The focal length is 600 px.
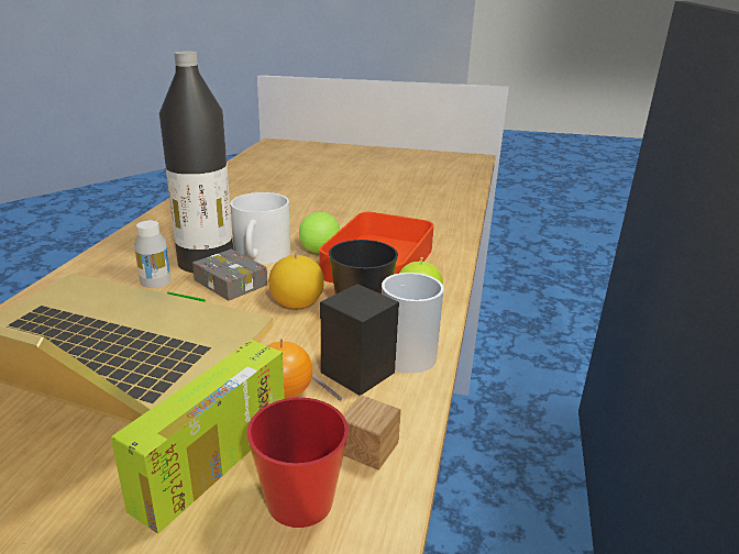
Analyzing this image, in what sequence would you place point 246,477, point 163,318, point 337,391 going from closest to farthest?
point 246,477 → point 337,391 → point 163,318

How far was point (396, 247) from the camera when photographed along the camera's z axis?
99.8 cm

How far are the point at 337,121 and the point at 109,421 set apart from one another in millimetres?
1141

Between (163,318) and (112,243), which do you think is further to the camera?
(112,243)

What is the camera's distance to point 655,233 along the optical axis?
122.4 cm

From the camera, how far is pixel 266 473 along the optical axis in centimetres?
46.3

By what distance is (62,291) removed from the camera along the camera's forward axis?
2.656 feet

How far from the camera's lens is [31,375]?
1.746 feet

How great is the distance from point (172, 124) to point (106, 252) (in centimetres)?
27.9

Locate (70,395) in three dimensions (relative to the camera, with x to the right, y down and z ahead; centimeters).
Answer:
(-28.9, 11.5, 56.6)

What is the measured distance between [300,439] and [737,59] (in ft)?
2.73

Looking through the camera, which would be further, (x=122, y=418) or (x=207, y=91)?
(x=207, y=91)

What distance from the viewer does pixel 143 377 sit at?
64.5cm

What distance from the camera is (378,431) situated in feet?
1.77

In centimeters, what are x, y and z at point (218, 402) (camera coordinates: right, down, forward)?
(-12.8, 10.7, 50.5)

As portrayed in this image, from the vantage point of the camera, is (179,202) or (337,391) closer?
(337,391)

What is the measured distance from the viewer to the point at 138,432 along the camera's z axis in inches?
18.28

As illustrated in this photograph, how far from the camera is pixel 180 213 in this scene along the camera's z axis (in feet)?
2.82

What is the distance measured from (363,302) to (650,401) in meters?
0.71

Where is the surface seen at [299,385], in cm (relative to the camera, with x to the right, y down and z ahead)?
(-7.2, 11.1, 61.6)

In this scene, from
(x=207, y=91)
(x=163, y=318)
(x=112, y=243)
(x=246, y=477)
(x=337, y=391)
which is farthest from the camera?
(x=112, y=243)

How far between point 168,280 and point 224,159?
19.5cm

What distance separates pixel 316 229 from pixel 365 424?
44.6cm
